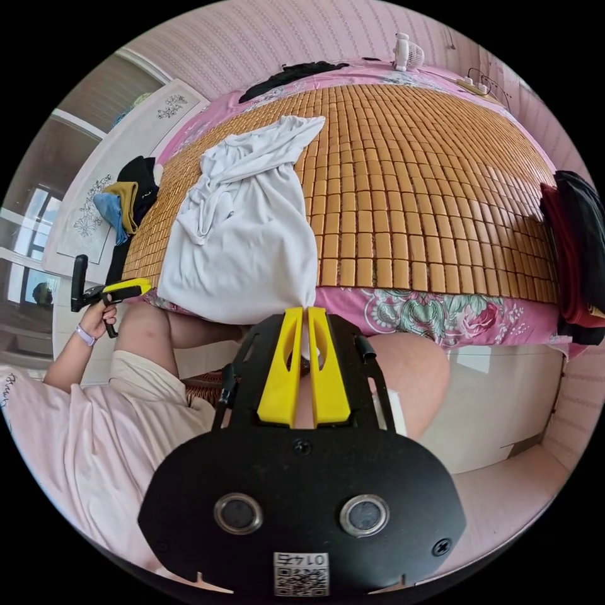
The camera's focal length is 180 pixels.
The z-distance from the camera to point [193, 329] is 0.628 m.
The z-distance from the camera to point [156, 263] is 0.444 m.
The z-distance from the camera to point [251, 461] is 0.039 m.
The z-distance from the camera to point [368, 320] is 0.252 m.
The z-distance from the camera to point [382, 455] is 0.040 m.
